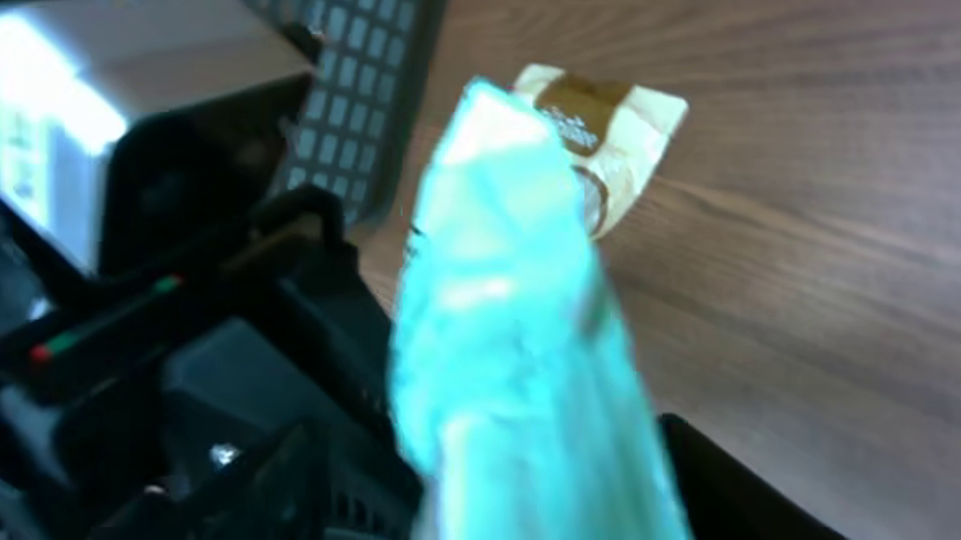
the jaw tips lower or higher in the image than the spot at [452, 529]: higher
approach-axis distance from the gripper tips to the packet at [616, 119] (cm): 31.5
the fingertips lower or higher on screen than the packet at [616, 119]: lower
